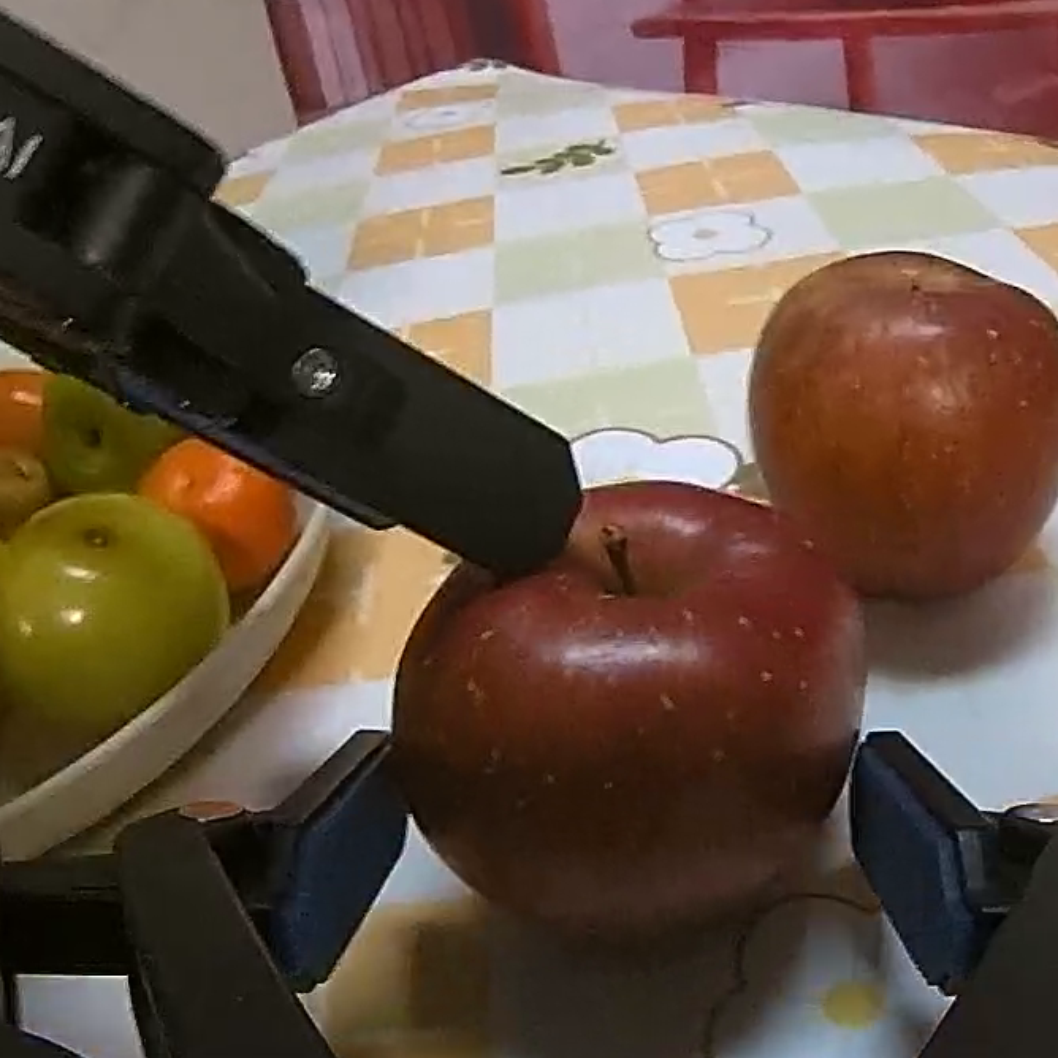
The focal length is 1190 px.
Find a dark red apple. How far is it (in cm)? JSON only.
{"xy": [908, 391], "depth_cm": 19.0}
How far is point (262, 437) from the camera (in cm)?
12.4
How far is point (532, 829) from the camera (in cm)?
12.0
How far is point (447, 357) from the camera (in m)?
0.342
